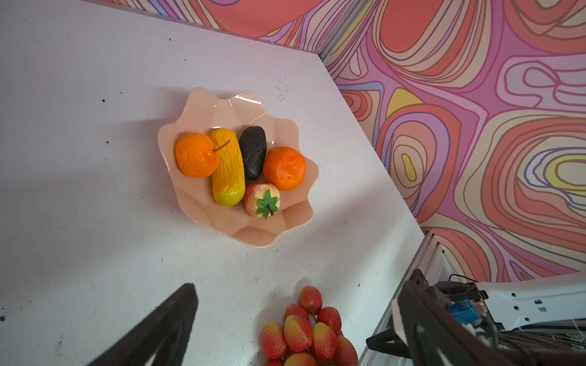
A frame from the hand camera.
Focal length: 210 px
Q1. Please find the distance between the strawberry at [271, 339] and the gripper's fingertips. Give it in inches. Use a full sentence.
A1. The strawberry at [271, 339] lies roughly 8.3 inches from the fingertips.

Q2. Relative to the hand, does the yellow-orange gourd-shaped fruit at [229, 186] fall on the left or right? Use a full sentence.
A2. In the photo, the yellow-orange gourd-shaped fruit at [229, 186] is found to the left of the gripper.

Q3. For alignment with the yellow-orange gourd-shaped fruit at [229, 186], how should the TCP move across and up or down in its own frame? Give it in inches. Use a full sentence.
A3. To center the yellow-orange gourd-shaped fruit at [229, 186] on the tool axis, the gripper moves 3.6 inches to the left and 2.1 inches down.

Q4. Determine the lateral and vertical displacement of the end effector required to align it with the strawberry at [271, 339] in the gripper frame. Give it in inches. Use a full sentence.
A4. Aligning the claw with the strawberry at [271, 339] in the tool frame takes 1.0 inches to the left and 7.6 inches down.

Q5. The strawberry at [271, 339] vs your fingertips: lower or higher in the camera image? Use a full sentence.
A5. The strawberry at [271, 339] is lower in the camera image.

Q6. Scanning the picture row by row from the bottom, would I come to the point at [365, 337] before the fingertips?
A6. Yes.

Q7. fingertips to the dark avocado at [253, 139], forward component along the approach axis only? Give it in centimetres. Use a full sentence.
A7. Only counting the approach direction, the dark avocado at [253, 139] is forward of the fingertip plane by 29.5 centimetres.

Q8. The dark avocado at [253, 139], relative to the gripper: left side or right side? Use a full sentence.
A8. The lateral correction needed for the dark avocado at [253, 139] is to the left.

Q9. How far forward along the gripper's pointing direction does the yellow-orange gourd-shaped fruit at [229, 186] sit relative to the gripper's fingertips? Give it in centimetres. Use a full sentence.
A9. The approach-axis offset between the TCP and the yellow-orange gourd-shaped fruit at [229, 186] is 20.4 centimetres.

